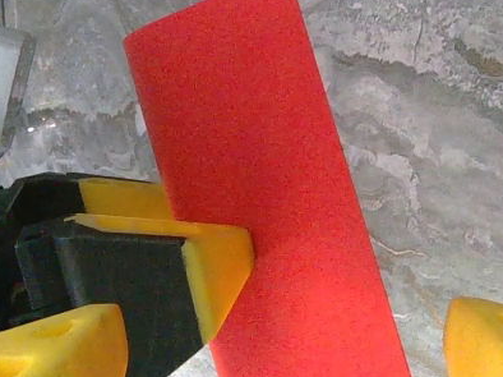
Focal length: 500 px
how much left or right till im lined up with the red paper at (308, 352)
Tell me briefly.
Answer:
Just about 0.4 inches to the right.
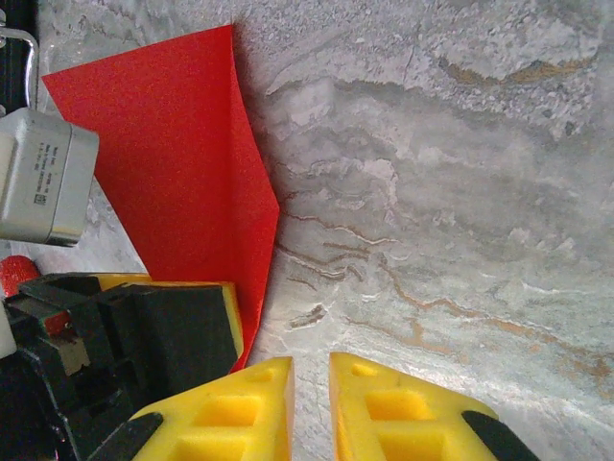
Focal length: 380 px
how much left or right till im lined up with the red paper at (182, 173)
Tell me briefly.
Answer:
Just about 2.4 inches to the left.
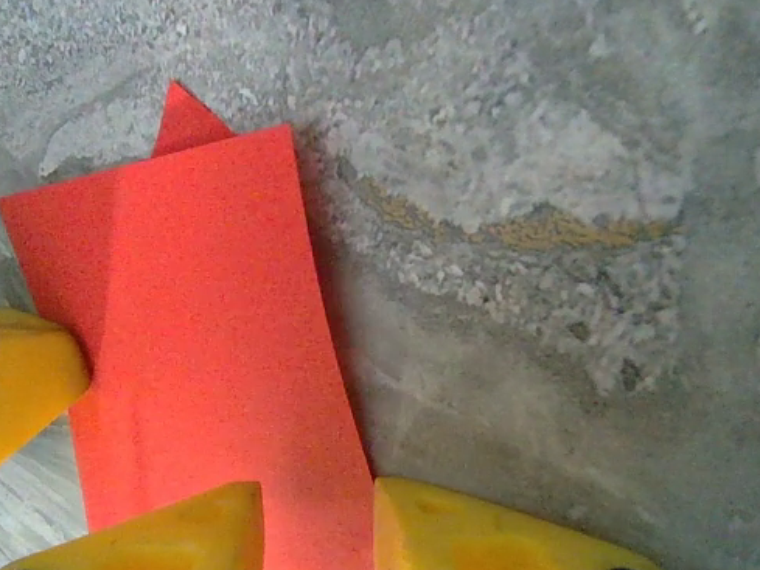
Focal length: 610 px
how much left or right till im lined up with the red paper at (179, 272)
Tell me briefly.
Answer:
Just about 1.0 inches to the left.
